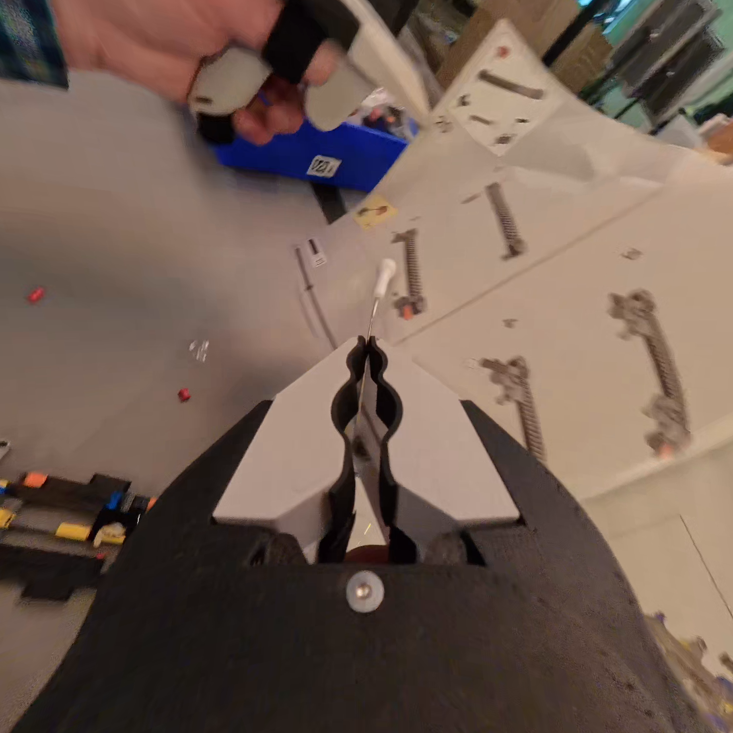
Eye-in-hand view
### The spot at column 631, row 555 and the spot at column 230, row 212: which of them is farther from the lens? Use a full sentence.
When the spot at column 631, row 555 and the spot at column 230, row 212 are compared by camera distance, the farther is the spot at column 230, row 212.

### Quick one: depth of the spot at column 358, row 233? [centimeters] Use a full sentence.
The distance between the lens and the spot at column 358, row 233 is 19.9 centimetres.

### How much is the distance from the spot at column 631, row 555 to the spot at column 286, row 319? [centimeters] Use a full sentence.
The spot at column 631, row 555 and the spot at column 286, row 319 are 33.2 centimetres apart.

